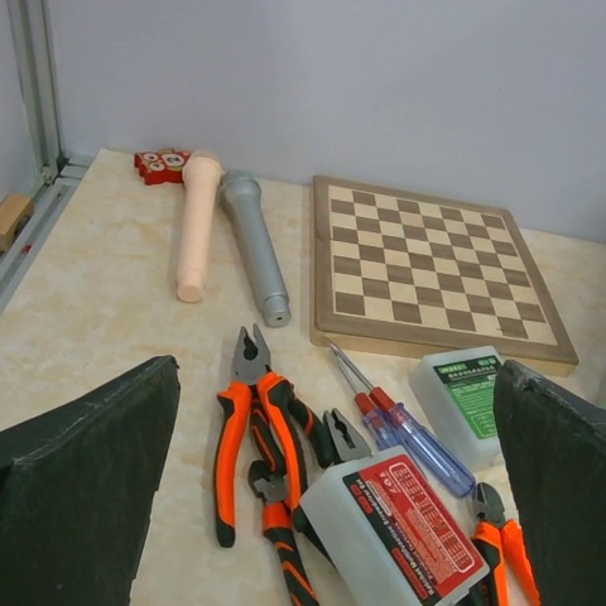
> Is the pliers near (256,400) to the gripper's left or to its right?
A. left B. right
A
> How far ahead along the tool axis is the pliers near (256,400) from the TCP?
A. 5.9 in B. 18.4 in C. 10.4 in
A
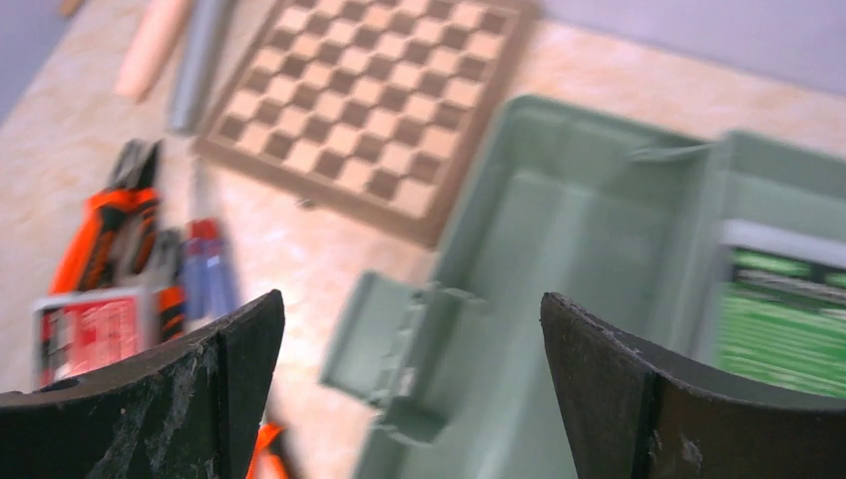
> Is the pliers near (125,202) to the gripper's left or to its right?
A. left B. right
A
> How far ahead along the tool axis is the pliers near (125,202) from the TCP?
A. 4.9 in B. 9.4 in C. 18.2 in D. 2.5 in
B
